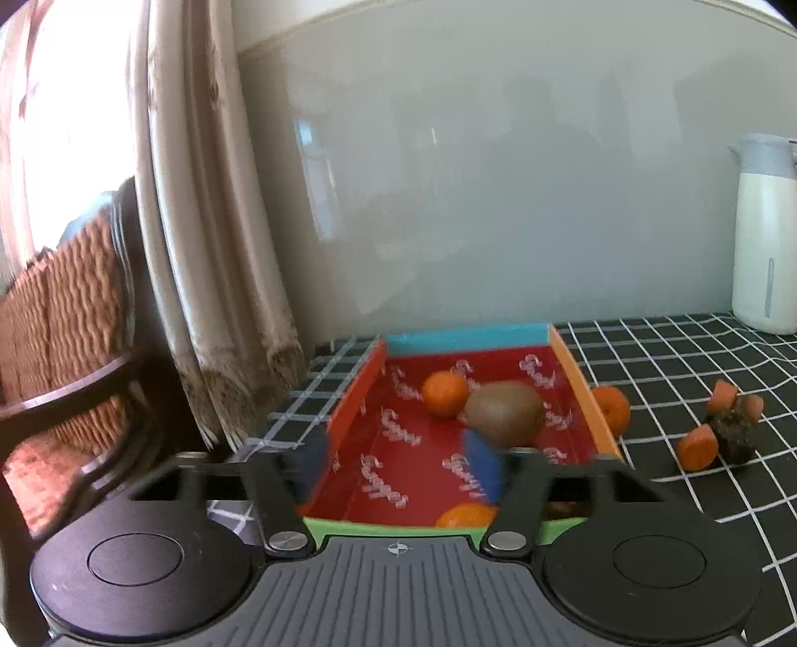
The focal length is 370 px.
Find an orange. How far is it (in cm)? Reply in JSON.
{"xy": [444, 391], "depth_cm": 30.9}
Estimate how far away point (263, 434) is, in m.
0.347
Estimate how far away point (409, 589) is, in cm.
4.9
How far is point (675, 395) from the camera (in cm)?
27.7
